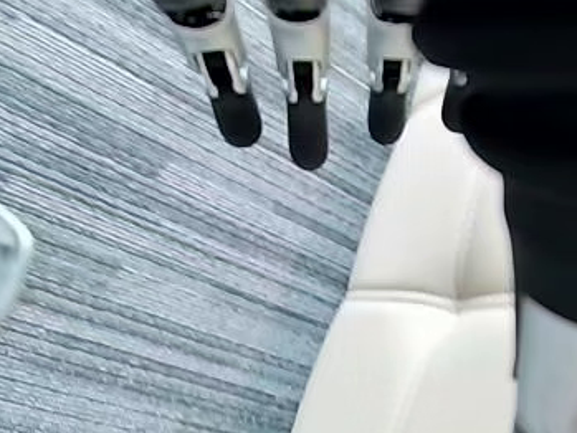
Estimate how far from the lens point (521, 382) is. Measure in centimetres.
Point (521, 382) sits about 8.2 centimetres away.

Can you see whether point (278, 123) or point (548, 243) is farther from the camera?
Point (278, 123), it's more distant.

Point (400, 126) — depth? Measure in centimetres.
Maybe 17.7 centimetres.

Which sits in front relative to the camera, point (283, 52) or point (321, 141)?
Going with point (283, 52).

